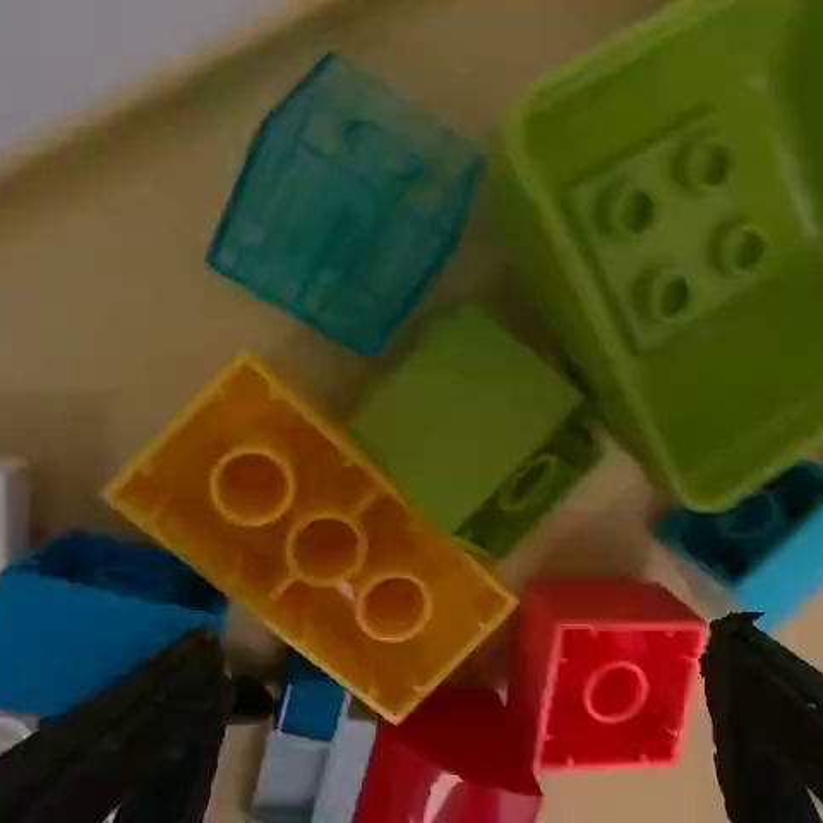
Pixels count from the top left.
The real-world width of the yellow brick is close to 3.2 centimeters.
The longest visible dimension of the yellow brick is 6.6 centimeters.
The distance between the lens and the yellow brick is 11.8 centimeters.
